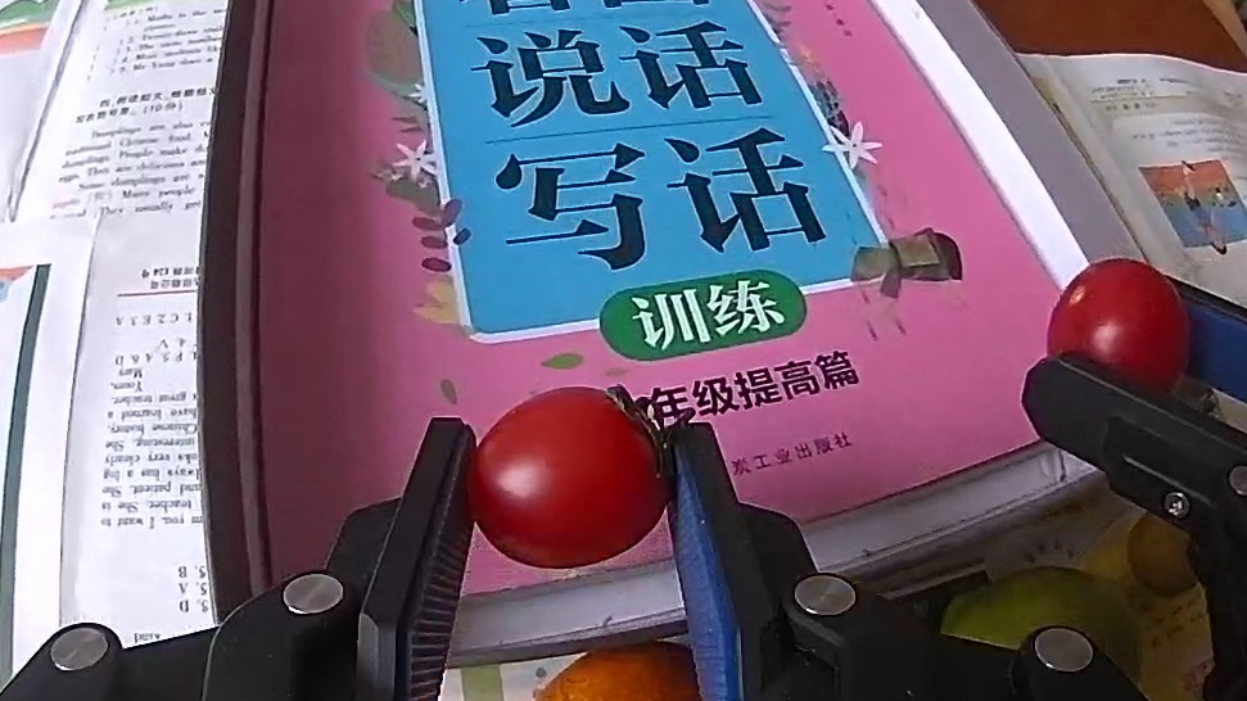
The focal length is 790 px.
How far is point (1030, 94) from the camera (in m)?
0.211
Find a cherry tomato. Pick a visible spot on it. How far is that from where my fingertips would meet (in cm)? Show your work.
Where the fingertips would meet: pixel (577, 445), depth: about 13.1 cm
Cherry tomato: pixel (563, 487), depth: about 10.2 cm
Ahead = object depth - fingertip depth = 10.2 - 13.1 = -2.9 cm
Right of the fingertips: about -0.2 cm
Down from the fingertips: about -0.2 cm
Total distance = sqrt(ahead^2 + right^2 + down^2) = sqrt((-2.9)^2 + (-0.2)^2 + (-0.2)^2) = 2.9 cm
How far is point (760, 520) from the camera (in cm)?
9.1
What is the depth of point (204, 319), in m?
0.139
